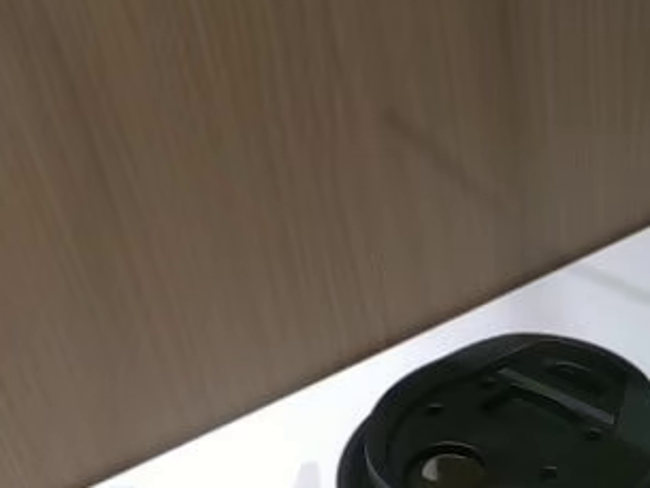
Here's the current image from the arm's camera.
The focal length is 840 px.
Query: Range to the spot at pixel column 553, row 35 in cm? Roughly is fine.
Result: 44
Query: Camera-to-spot at pixel column 331, row 131 range in cm? Roughly is fine.
Result: 40
Query: What distance is the spot at pixel column 625, row 412 from the camera at in cm? Roughly is fine.
Result: 20
Query: Give me the depth of the spot at pixel column 640, row 329. Use cm. Roughly is fine.
Result: 42
Query: nearer the camera? the spot at pixel column 442, row 478 or the spot at pixel column 122, row 454
Result: spot at pixel column 442, row 478
Query: Distance of the spot at pixel column 570, row 154 from the lens in cm? Roughly is fine.
Result: 48
